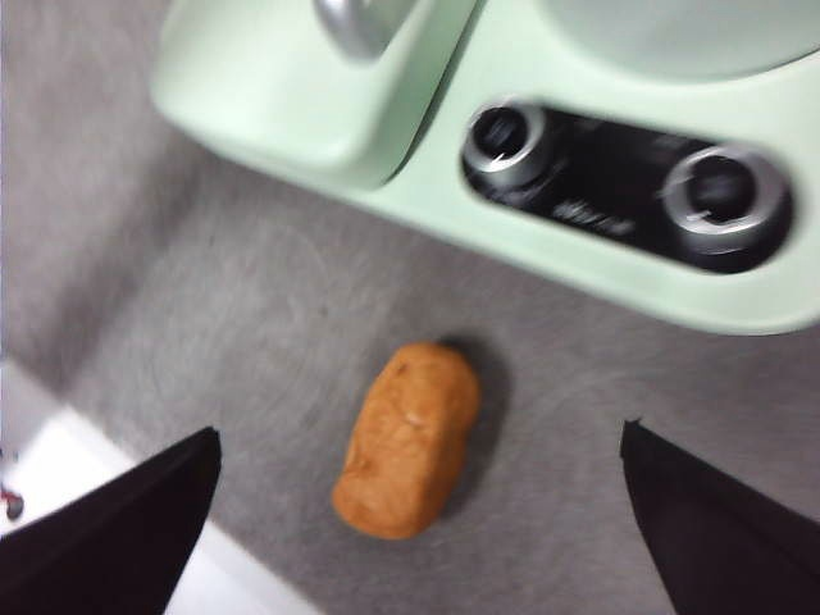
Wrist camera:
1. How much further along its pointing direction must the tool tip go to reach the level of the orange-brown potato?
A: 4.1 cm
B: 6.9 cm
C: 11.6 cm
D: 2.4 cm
C: 11.6 cm
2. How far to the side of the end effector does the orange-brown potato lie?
left: 0.2 cm
